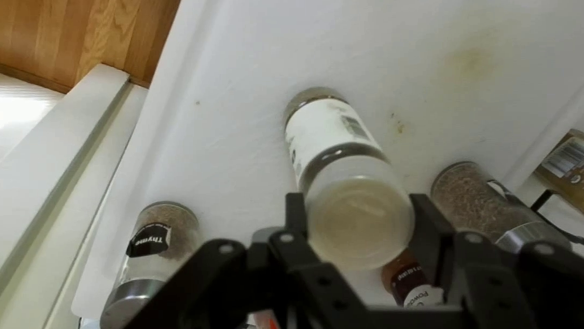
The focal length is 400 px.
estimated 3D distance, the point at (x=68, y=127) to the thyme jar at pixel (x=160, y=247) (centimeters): 67.9
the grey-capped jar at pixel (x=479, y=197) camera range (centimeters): 25.9
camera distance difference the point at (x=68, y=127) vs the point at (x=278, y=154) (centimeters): 51.5
